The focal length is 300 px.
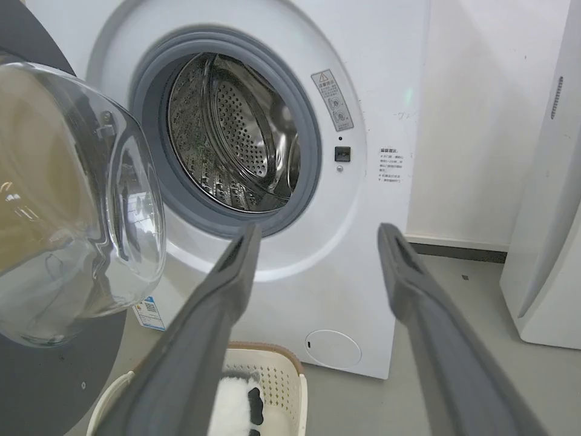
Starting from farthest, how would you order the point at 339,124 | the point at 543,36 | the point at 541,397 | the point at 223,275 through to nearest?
the point at 543,36
the point at 541,397
the point at 339,124
the point at 223,275

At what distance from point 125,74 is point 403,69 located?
0.423m

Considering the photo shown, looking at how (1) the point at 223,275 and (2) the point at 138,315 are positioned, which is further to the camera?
(2) the point at 138,315

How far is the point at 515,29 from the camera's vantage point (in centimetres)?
64.0

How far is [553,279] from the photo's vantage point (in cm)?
53.8

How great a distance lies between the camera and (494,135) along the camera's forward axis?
74.7cm

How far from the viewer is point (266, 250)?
540 mm

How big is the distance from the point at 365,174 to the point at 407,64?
0.142 m

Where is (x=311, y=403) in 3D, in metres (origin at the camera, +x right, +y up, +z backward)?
(0.043, -0.365, -0.581)

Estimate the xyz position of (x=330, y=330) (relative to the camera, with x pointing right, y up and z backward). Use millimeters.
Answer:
(76, -214, -561)

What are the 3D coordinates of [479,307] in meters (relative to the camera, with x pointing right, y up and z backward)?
(0.506, -0.239, -0.753)

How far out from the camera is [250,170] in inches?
35.90

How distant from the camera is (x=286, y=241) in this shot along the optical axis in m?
0.519

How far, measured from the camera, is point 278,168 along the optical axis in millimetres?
877

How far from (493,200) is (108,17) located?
0.966 metres

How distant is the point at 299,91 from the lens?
0.397 metres

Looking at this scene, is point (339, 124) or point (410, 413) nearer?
point (339, 124)

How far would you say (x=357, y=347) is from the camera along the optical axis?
56.0cm

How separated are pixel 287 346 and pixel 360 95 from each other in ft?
1.637

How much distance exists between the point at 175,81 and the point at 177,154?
0.151 meters

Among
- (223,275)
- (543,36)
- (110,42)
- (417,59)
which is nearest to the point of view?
(223,275)

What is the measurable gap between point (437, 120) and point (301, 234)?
55.7 cm

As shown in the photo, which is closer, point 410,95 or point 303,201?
point 410,95
